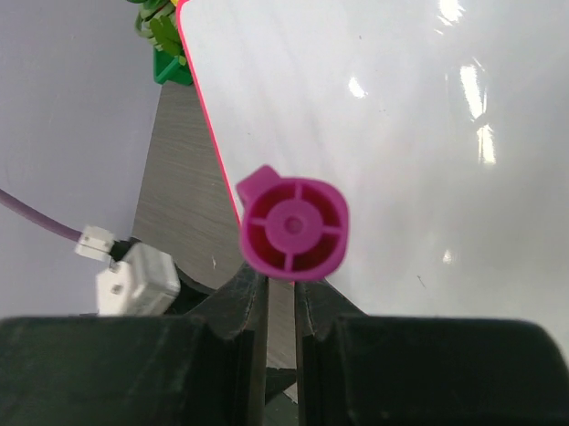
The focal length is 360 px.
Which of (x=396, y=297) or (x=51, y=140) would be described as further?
(x=51, y=140)

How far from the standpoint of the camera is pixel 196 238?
59.9 cm

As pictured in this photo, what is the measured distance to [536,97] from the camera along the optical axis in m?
0.150

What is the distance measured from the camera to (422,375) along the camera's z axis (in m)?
0.031

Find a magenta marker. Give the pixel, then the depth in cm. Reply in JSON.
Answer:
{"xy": [293, 224], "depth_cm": 7.0}

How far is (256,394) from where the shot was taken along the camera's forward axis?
0.247 ft

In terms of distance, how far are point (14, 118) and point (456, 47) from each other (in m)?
0.757

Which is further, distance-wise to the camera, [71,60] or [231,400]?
[71,60]

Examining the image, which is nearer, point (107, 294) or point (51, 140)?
point (107, 294)

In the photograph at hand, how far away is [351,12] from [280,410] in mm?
424

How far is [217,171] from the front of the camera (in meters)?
0.576

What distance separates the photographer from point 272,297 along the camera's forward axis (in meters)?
0.460

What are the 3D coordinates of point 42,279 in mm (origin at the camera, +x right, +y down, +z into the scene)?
(-508, 140, 749)

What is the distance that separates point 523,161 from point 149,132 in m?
0.745

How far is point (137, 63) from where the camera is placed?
76.1 centimetres

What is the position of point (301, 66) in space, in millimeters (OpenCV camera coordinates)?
(11, -93, 226)

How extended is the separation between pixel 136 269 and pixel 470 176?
19.9 cm

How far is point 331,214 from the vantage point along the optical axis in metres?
0.071
